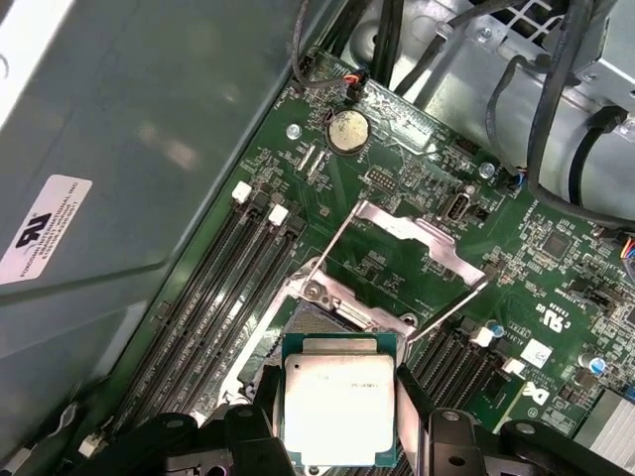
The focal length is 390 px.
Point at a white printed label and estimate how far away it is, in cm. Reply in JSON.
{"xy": [537, 352], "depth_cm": 20.7}
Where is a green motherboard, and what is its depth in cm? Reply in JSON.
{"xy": [559, 292], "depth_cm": 20.6}
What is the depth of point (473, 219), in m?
0.20
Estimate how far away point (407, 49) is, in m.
0.22
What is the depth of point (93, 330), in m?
0.17
